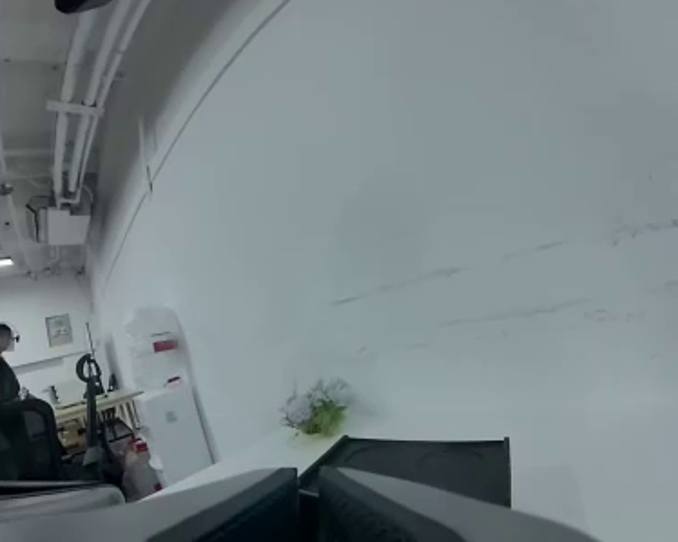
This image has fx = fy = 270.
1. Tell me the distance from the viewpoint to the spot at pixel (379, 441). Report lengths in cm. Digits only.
34.0
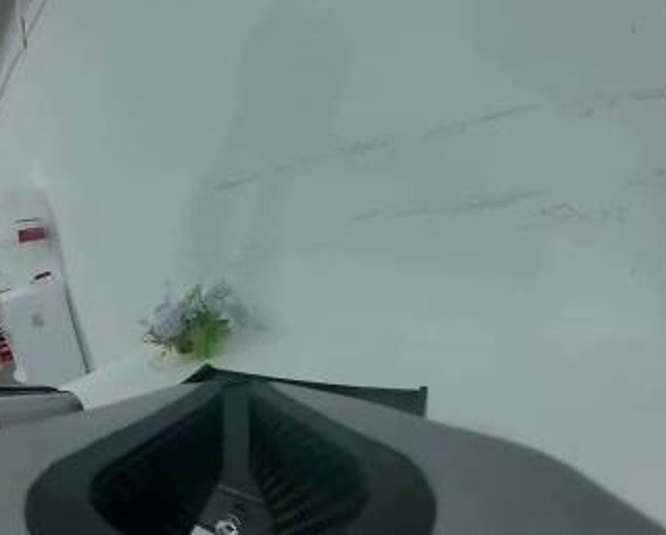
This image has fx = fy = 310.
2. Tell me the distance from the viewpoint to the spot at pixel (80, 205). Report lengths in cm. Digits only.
83.8
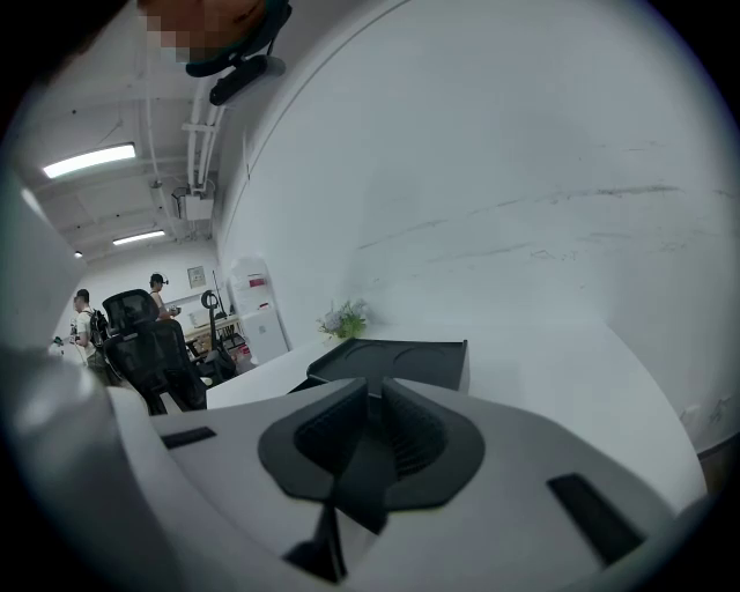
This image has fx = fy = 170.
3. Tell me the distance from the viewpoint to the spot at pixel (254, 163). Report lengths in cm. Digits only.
110.4
